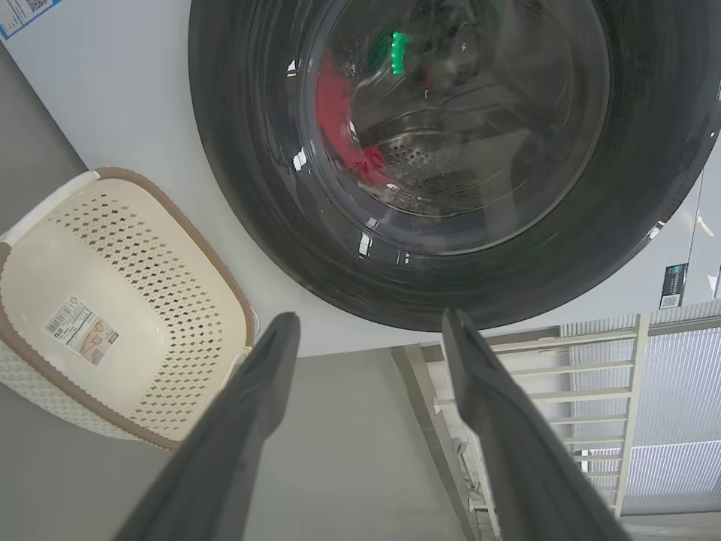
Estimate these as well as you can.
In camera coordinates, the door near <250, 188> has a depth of 393mm.
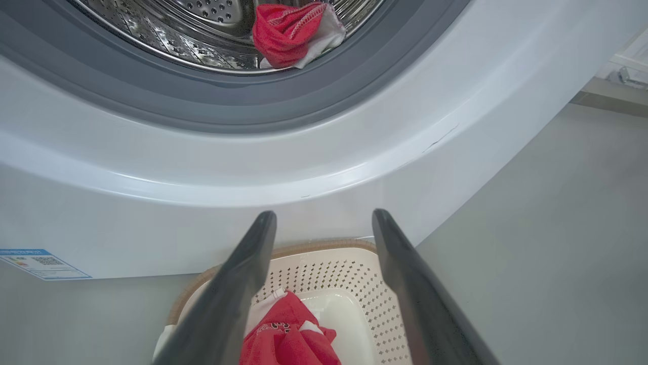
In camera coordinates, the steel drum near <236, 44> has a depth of 208mm.
